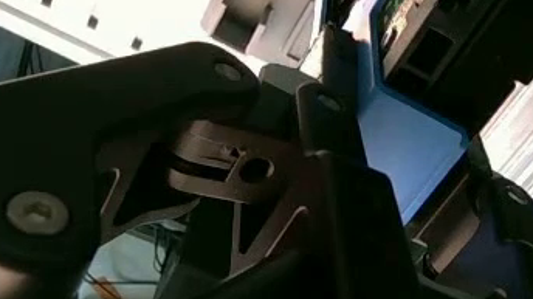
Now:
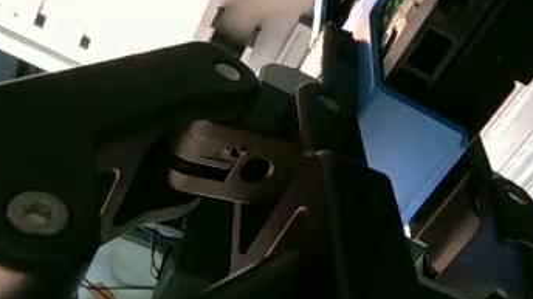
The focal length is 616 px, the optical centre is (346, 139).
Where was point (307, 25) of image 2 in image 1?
hidden
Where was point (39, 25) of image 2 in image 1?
[46, 4]
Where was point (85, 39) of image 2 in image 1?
[93, 19]
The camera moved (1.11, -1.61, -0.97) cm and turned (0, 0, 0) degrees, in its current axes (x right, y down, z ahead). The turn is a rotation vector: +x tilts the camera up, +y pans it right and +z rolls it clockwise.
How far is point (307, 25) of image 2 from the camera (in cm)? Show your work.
Match in image 1: hidden, so can't triangulate
Estimated depth ~ 50.9 cm
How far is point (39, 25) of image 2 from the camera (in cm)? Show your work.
Match in image 1: (46, 4)
Lens distortion: small
Corrected for the turn = (46, 4) rotated by (0, 0, 0) degrees = (46, 4)
Parallax in y = 4 - 25 = -21 px
Pixels from centre = 4 - 139 = -135 px
Depth = (focal length * move down - pixels from centre * move ahead) / parallax = (616 * (-1.61) - (-135) * (-0.97)) / (-21) = (-991.76 - 130.95) / (-21) = -1122.71 / (-21) = 53.5 cm
